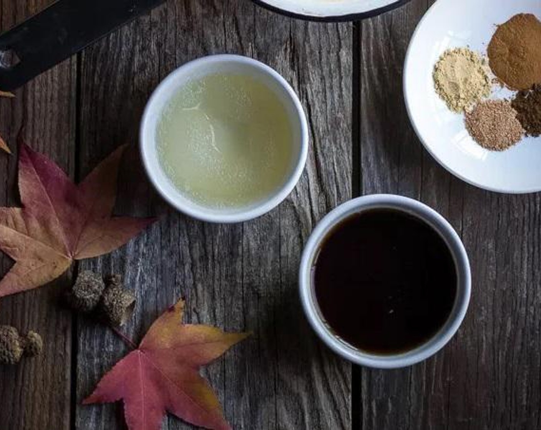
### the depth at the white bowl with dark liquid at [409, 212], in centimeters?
83.0 cm from the camera.

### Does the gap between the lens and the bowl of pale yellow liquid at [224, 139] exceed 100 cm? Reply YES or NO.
NO

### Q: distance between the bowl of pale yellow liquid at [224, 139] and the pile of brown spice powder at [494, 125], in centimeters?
That's roughly 14.8 cm.

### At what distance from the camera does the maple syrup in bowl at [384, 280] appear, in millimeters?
832 mm.

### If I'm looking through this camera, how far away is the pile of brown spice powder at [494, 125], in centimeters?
It's roughly 86.1 cm from the lens.

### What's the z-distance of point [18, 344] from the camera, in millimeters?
I'd estimate 844 mm.

